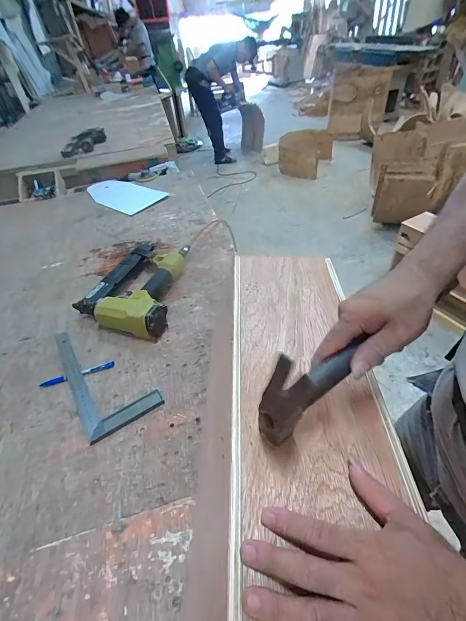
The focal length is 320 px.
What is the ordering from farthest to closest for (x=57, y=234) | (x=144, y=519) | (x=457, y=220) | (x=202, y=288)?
(x=57, y=234), (x=202, y=288), (x=144, y=519), (x=457, y=220)

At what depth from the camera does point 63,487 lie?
48.8 centimetres

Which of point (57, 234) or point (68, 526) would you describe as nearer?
point (68, 526)

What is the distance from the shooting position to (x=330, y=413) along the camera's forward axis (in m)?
0.359

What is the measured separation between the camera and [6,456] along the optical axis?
0.531 m

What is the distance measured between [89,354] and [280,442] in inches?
19.39

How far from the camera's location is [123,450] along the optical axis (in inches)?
20.60

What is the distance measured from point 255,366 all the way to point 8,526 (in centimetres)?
42.1

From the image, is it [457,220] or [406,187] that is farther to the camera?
[406,187]

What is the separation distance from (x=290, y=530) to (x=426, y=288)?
24.8 centimetres

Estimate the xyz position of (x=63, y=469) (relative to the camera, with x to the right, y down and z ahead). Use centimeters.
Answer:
(-26.9, 25.2, 50.9)

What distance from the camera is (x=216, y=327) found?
2.170 feet

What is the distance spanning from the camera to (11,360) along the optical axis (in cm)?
67.8

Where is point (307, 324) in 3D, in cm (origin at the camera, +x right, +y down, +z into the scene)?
(10.8, 2.1, 46.3)

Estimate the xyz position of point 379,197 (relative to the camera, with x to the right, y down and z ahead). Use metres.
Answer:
(0.904, -0.696, 1.981)

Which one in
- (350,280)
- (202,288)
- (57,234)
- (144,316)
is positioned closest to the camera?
(144,316)

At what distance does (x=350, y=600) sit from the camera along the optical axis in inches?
8.80

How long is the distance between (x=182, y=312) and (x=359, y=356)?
0.498m

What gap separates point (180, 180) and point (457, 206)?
1137mm

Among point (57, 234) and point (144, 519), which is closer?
point (144, 519)

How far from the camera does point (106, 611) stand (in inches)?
15.02

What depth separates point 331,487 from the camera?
30.4 centimetres

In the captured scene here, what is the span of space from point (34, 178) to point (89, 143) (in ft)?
1.575
